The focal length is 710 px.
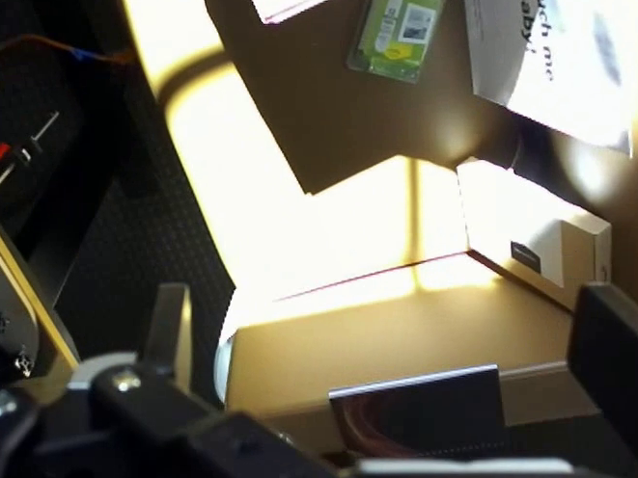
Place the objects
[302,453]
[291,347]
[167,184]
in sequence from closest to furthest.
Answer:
[302,453], [291,347], [167,184]

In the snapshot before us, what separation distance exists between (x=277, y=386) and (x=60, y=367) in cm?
30.5

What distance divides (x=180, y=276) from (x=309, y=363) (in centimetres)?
71.4

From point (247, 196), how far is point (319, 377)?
0.284m

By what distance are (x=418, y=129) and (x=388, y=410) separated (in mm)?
382

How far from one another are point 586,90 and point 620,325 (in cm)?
65.5

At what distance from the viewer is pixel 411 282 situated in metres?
1.126

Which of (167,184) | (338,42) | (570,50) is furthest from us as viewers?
(167,184)

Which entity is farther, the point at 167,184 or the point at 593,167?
the point at 167,184

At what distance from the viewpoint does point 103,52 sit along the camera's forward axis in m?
1.299

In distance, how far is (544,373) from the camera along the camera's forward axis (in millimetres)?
923

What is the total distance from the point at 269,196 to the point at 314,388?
0.939 feet

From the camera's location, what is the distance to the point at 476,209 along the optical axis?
3.461 ft

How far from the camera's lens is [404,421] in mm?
966

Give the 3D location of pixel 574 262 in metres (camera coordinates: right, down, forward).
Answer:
(0.317, 0.030, 0.919)

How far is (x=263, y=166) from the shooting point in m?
1.016

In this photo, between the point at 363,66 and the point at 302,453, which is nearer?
the point at 302,453

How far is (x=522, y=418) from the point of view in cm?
96.6

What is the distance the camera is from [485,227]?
1063 millimetres

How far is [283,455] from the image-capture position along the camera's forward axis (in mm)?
90

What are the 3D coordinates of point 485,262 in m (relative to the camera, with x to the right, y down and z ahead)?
(0.253, 0.036, 1.113)

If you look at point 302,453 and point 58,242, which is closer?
point 302,453

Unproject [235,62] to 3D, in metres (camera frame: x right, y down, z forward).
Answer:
(-0.111, -0.233, 0.925)
